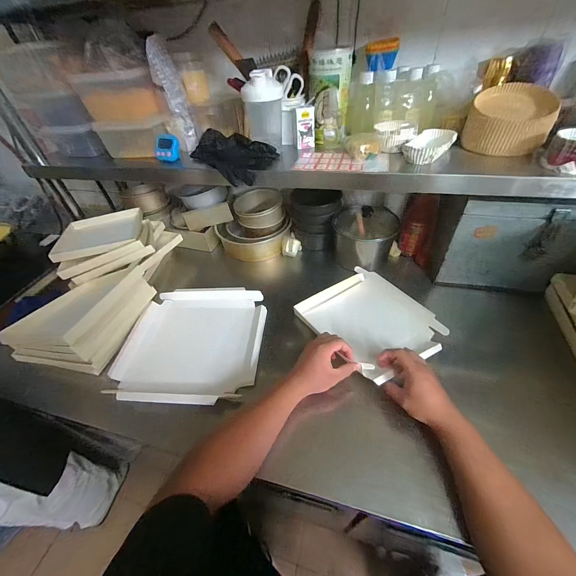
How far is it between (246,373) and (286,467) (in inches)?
7.49

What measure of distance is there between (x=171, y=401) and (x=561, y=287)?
0.874 metres

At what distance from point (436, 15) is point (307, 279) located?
70.9 centimetres

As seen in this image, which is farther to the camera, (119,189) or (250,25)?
(119,189)

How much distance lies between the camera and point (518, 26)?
1.780 ft

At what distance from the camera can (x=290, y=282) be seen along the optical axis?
93.6 centimetres

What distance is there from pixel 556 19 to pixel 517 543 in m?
0.914

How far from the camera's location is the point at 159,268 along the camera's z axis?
33.68 inches

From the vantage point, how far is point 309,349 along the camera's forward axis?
50.9 centimetres

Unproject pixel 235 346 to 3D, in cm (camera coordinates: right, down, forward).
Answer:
(-12.9, 14.4, 65.0)

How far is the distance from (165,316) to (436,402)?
64.4cm

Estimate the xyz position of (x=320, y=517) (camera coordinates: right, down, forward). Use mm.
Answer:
(118, 844, 971)

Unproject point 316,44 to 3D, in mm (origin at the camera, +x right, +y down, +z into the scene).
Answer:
(67, -580, 629)

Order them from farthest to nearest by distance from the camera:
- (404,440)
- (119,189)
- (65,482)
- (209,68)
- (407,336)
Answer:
(119,189)
(65,482)
(209,68)
(407,336)
(404,440)

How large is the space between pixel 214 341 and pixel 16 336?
1.416 feet

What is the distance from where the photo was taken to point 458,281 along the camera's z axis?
712 millimetres

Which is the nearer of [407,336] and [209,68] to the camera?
[407,336]

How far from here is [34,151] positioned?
74.4 cm

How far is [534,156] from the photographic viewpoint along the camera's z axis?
552 mm

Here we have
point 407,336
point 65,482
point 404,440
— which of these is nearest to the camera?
point 404,440

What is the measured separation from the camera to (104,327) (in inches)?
22.19

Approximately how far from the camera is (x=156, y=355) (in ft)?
2.076
